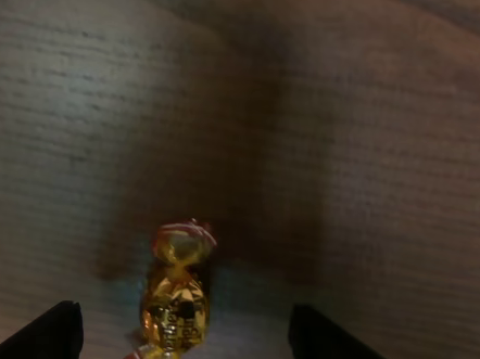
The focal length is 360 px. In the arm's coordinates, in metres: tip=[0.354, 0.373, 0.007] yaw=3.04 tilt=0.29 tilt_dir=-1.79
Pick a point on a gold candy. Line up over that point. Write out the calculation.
Gold candy: pixel (176, 306)
Going straight down, the gripper lands at: (194, 301)
Gap right in the picture ~ -0.005 m
Gap up in the picture ~ -0.001 m
Picture right, in the arm's axes = (cos(yaw), sin(yaw)) = (cos(3.04), sin(3.04)) = (-0.995, 0.101)
Picture up, in the arm's axes = (-sin(yaw), cos(yaw)) = (-0.101, -0.995)
Move = gap right * picture right + gap up * picture up = -0.005 * (-0.995, 0.101) + (-0.001) * (-0.101, -0.995) = (0.005, 0.000) m
Goal = tip + move = (0.354, 0.373) + (0.005, 0.000) = (0.359, 0.373) m
Distance to move = sqrt(0.005**2 + 0.000**2) = 0.005 m
Lined up to begin with (within 0.02 m)? 0.005 < 0.02, so yes
